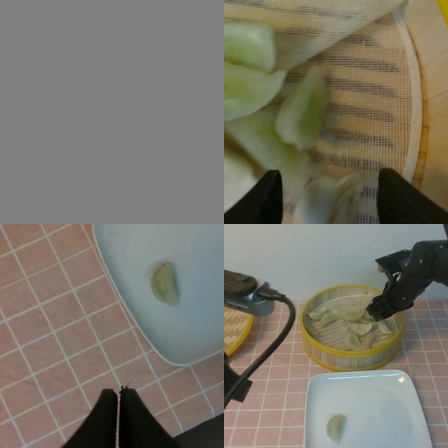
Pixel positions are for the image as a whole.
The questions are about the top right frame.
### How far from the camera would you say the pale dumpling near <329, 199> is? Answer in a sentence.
The camera is separated from the pale dumpling near <329, 199> by 14.3 cm.

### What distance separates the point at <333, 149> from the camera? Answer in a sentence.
Relative to the camera, the point at <333, 149> sits at a depth of 15.5 cm.

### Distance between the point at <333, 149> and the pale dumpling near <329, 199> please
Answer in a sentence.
Going straight from the point at <333, 149> to the pale dumpling near <329, 199> covers 2.7 cm.

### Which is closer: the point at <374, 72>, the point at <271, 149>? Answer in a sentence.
In this photo, of the point at <374, 72> and the point at <271, 149>, the one closer to the camera is the point at <271, 149>.

